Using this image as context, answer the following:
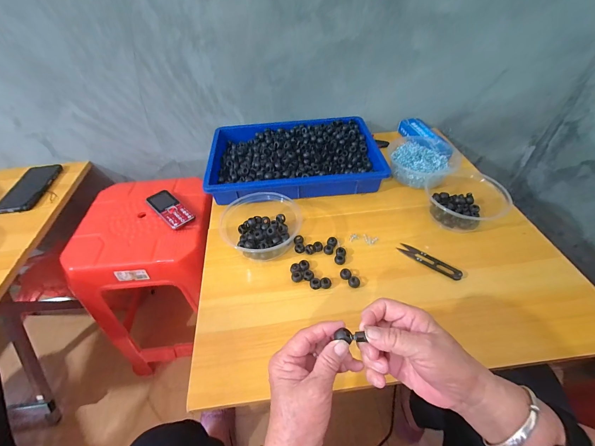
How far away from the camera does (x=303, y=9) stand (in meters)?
0.547

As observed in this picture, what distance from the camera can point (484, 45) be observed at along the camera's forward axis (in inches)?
24.99

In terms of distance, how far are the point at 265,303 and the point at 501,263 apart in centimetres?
39.8

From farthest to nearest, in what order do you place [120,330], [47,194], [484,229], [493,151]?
[493,151] > [120,330] > [47,194] > [484,229]

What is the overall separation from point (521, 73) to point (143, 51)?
2.838 ft

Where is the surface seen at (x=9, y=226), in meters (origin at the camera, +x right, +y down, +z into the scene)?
(-0.591, 0.008, 0.547)

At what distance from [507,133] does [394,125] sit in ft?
1.123

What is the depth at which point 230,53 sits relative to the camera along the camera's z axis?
1.925ft

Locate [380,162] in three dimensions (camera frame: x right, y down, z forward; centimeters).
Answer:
(17.1, -12.4, 57.5)

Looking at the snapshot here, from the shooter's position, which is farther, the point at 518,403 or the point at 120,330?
the point at 120,330

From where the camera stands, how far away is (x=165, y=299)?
0.982 metres

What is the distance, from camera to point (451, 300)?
411 mm

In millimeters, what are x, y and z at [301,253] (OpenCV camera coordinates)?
(6, 53, 479)

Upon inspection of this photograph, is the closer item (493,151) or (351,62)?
(351,62)

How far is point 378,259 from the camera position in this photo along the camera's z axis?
471 mm

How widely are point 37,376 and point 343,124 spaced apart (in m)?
1.017

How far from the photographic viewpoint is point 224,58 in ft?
1.937

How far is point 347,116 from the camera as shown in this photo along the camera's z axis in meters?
0.710

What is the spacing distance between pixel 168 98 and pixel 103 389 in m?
0.848

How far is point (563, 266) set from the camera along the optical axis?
1.481 feet

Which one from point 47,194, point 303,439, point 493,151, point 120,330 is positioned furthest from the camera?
point 493,151

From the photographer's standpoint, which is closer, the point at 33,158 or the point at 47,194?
the point at 47,194

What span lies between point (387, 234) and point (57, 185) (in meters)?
0.754
